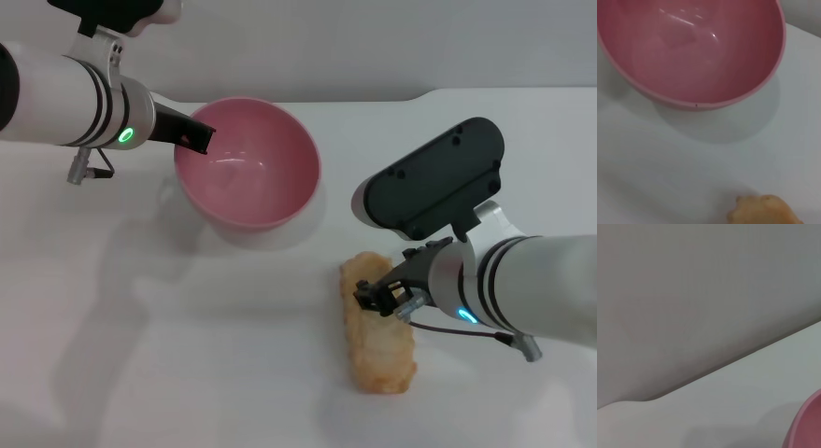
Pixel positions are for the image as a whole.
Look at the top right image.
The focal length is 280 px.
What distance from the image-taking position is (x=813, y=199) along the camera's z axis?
269mm

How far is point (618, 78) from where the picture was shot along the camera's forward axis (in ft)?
1.055

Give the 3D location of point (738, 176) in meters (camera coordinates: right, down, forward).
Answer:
(0.029, 0.062, 0.273)

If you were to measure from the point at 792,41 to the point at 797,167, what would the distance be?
192 mm

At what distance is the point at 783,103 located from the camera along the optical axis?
13.04 inches

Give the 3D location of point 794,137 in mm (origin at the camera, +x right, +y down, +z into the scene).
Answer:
(92, 27, 306)

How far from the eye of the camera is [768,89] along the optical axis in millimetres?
340

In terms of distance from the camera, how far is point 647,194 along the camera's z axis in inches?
9.95

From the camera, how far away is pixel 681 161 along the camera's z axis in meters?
0.274

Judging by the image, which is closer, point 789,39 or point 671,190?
point 671,190

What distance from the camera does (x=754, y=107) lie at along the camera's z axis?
0.322 m

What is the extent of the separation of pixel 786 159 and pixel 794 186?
0.028m

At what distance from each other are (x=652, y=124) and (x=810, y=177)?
0.552 ft

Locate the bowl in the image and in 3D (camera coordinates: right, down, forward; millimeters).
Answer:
(687, 51), at (-26, -72, 337)

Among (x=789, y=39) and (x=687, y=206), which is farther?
(x=789, y=39)

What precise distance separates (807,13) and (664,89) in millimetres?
250

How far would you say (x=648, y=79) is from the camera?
306 millimetres
